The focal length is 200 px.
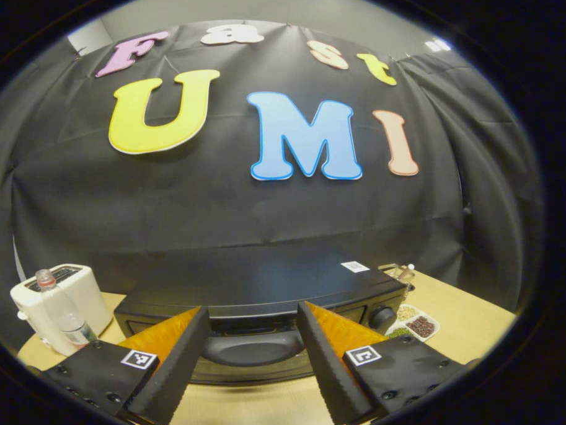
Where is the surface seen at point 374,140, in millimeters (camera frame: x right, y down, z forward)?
(346, -294, 630)

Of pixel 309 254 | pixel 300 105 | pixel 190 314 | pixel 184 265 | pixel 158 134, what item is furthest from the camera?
pixel 300 105

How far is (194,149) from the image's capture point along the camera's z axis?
1.481 ft

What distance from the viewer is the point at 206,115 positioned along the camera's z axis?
0.454 meters

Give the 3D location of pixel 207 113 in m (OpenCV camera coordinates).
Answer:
(-0.195, -0.316, 0.460)

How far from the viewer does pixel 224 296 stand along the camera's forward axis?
19.5 cm

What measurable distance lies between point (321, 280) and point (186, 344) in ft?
0.632

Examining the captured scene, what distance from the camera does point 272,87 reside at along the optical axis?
52.0 centimetres

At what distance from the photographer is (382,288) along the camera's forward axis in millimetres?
209

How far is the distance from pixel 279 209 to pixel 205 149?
0.264m

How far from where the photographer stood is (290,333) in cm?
14.5

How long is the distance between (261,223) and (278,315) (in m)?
0.360

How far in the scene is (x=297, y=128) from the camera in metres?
0.535

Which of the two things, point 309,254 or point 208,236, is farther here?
point 208,236

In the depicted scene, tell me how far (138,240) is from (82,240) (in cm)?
21.0

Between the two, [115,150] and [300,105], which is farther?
[300,105]

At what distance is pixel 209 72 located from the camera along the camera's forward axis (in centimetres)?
45.4

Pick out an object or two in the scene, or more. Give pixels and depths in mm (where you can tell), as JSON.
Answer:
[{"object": "black electric oven", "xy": [260, 290], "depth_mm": 215}, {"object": "white toaster", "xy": [85, 299]}, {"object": "curved handle", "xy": [253, 348], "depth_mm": 127}]
